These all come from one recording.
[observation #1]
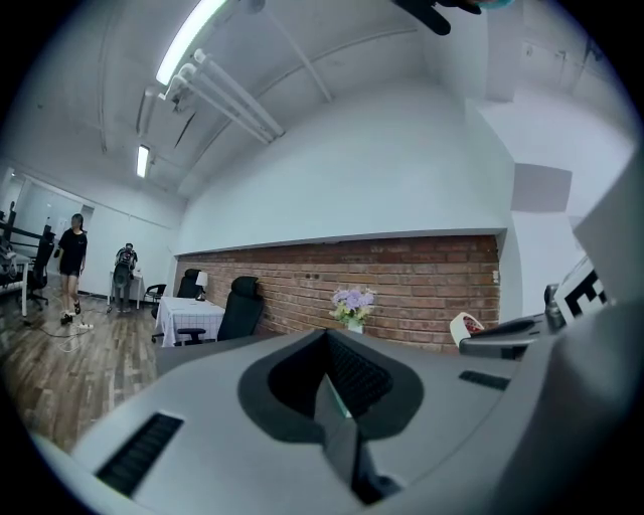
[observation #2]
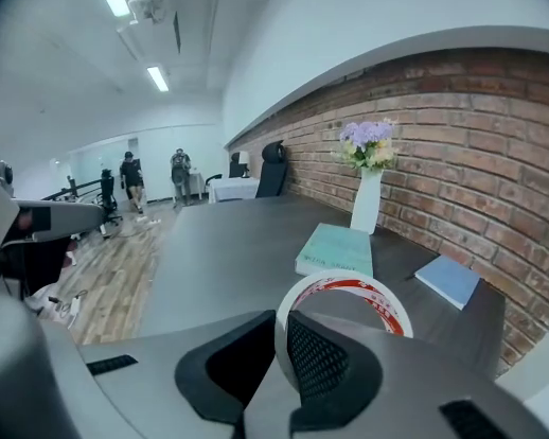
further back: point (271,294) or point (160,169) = Point (160,169)
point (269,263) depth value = 0.380 metres
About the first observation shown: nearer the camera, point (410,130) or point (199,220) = Point (410,130)
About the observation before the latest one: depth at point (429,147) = 0.644 metres
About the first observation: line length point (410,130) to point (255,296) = 1.604 metres
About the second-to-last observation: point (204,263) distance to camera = 1.968 metres
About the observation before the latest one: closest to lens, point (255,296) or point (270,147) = Point (255,296)
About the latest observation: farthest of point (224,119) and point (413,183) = Point (224,119)
